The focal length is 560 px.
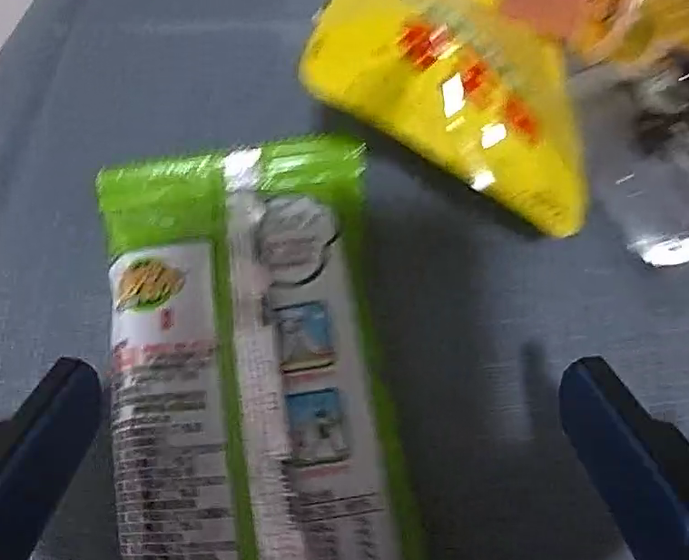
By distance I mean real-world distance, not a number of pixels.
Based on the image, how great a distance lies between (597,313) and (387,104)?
0.279ft

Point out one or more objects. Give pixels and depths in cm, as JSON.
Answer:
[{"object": "blue-grey table", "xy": [182, 9], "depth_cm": 21.1}, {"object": "yellow snack bag", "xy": [454, 82], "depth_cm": 13.2}, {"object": "green seaweed packet", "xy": [254, 390], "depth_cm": 13.1}]

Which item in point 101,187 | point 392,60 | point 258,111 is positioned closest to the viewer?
point 392,60

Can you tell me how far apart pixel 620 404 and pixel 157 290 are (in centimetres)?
11.2

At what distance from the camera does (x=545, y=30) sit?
18.9cm

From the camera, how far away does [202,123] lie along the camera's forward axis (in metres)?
0.18

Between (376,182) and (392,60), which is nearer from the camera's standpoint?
(392,60)

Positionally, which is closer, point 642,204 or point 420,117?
point 420,117

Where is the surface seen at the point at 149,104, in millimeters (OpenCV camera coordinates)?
(-70, -61, 185)

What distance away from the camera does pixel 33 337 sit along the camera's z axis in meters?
0.14

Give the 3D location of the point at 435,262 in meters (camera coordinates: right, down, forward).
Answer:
(0.026, -0.005, 0.158)

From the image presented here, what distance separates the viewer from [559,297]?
0.503 ft

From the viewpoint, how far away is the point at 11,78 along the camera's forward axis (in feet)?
0.63

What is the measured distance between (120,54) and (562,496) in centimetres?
21.7

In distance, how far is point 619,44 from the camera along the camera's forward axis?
187mm

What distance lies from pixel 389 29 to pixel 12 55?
17.7 cm

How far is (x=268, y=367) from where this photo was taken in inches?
5.28

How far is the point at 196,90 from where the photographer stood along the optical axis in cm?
18.8
